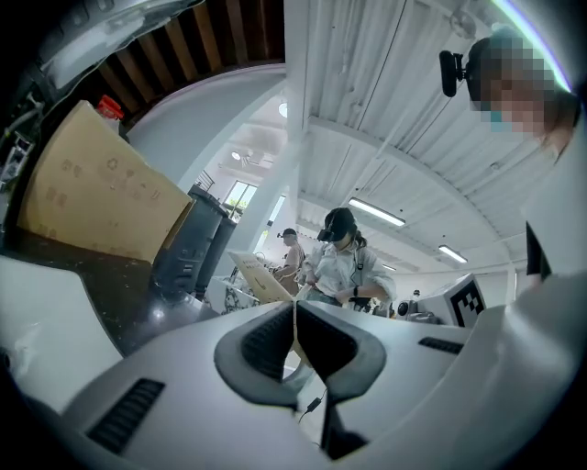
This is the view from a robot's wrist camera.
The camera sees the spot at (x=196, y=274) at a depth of 110.4 centimeters.
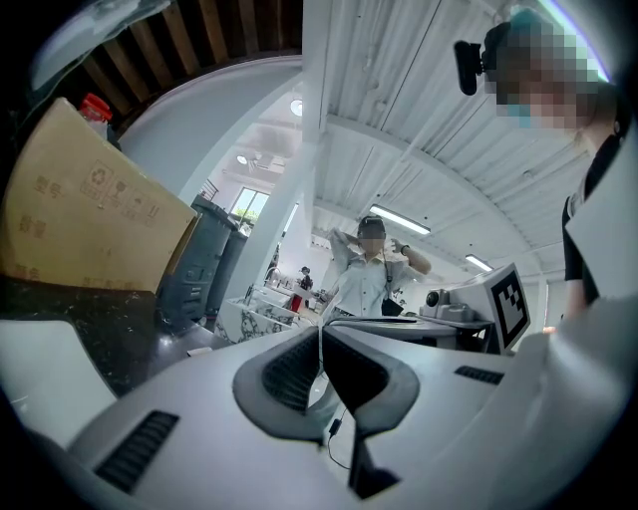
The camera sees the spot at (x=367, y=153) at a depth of 175.4 centimeters.
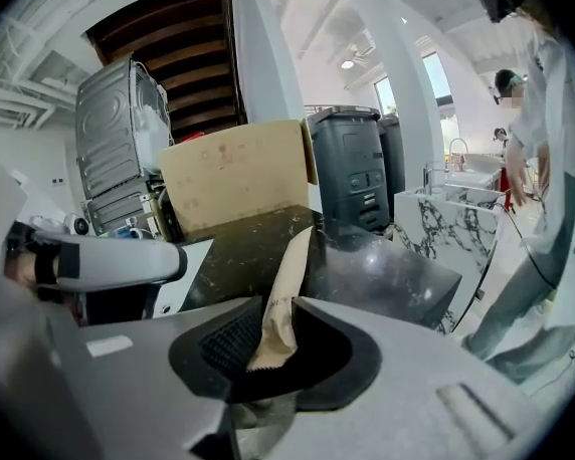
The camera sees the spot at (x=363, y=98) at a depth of 439.0 centimeters.
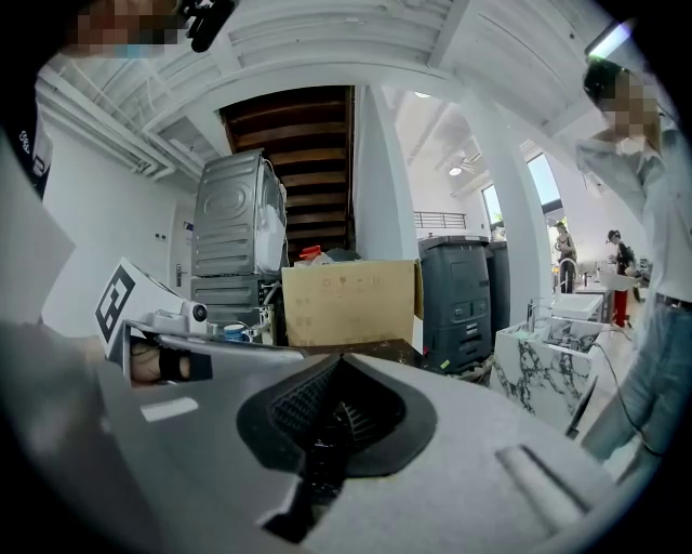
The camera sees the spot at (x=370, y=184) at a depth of 135.5 centimeters.
